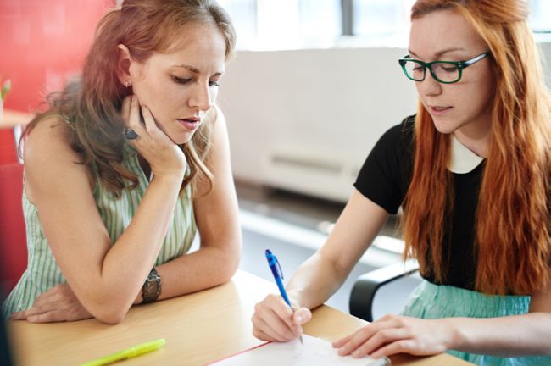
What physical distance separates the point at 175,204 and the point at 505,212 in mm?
609

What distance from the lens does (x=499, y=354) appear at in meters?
1.05

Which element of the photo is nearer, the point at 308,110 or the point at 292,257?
the point at 292,257

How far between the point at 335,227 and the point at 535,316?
1.53 ft

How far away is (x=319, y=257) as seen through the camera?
1.34m

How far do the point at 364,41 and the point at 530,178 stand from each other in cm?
265

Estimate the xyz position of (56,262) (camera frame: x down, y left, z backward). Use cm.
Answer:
(11, 30, -85)

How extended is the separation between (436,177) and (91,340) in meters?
0.74

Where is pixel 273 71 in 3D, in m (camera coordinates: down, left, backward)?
(-0.73, 0.01, -4.15)

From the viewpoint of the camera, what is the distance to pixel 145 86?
0.83 meters

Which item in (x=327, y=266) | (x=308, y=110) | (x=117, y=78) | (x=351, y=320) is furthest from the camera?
(x=308, y=110)

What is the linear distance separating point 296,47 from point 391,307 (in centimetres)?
198

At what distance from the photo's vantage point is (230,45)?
87 cm

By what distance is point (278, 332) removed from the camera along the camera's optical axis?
912 millimetres

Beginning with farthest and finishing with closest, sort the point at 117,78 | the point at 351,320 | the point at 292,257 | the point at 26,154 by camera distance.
the point at 292,257, the point at 351,320, the point at 117,78, the point at 26,154

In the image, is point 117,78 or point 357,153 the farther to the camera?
point 357,153

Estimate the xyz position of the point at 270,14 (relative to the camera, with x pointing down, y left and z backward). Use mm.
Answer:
(-1067, 30, -4004)

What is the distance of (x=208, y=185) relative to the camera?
3.95 feet

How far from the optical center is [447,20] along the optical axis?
3.46 ft

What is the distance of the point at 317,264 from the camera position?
1320mm

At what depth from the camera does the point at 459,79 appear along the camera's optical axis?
1062 mm

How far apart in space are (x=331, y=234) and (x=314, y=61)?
2648 millimetres

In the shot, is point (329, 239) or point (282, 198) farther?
point (282, 198)
